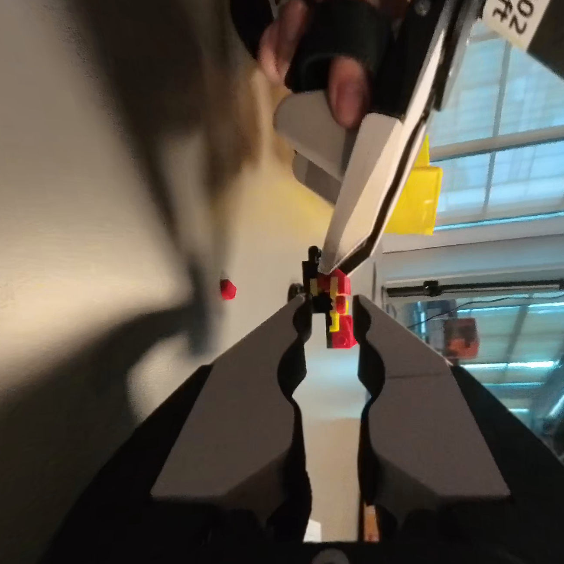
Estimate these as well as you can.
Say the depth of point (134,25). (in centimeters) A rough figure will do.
It's roughly 13 cm from the lens.
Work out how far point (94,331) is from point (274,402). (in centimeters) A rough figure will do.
I'd say 5 cm.
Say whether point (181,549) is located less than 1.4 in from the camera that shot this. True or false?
false
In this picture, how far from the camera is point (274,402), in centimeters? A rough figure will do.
Point (274,402) sits about 8 cm away.
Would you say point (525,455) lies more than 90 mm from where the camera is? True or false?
false
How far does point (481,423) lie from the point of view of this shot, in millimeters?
It's about 68 mm away.
